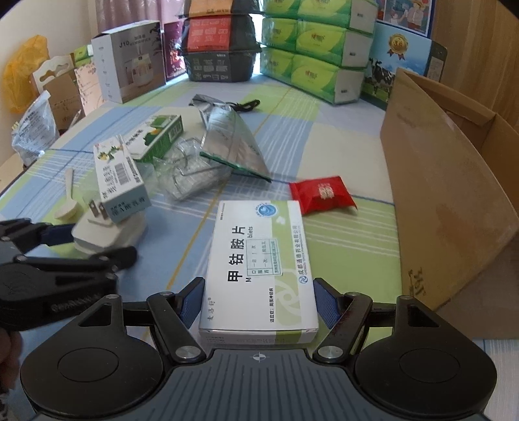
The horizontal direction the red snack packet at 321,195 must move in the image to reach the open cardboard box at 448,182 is right.
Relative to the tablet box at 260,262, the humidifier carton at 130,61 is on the left in the image.
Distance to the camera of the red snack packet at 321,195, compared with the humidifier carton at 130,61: closer.
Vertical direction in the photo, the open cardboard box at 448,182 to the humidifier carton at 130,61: up.
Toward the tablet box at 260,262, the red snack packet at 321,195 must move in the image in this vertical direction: down.
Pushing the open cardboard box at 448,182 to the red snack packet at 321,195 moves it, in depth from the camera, farther
